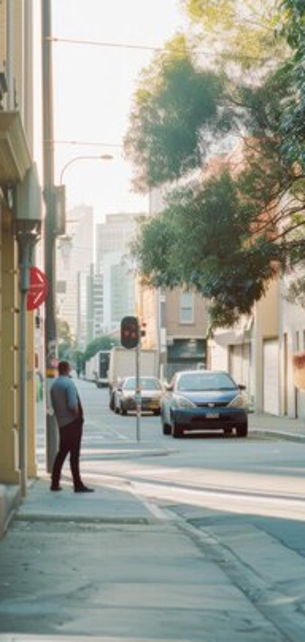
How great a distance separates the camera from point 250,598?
32.1 ft

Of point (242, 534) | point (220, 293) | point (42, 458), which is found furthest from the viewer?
point (220, 293)

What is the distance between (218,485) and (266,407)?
37644 mm

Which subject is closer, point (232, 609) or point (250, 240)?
point (232, 609)

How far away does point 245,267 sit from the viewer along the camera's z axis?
31.5 metres

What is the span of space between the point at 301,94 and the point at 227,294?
9.31 meters

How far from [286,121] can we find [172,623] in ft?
55.4

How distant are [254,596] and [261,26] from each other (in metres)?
26.6

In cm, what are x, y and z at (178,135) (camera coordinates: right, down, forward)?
(57, -401, 3368)

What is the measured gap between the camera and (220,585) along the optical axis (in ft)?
33.1

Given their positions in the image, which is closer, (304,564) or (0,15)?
(304,564)

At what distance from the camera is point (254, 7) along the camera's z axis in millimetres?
35210

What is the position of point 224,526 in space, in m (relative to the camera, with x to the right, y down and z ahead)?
(0.67, 1.92, 14.51)

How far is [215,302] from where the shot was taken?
1287 inches

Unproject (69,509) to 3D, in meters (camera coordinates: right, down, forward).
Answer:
(-0.84, 1.89, 15.59)

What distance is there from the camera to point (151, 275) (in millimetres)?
36498

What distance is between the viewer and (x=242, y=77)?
34057mm

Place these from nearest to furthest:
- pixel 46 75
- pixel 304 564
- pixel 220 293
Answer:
pixel 304 564 < pixel 46 75 < pixel 220 293

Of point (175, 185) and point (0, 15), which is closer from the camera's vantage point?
point (0, 15)

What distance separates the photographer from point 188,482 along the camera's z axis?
2051cm

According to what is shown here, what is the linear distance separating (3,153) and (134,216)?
26086mm

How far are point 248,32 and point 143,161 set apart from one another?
384cm

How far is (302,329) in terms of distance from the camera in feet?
163
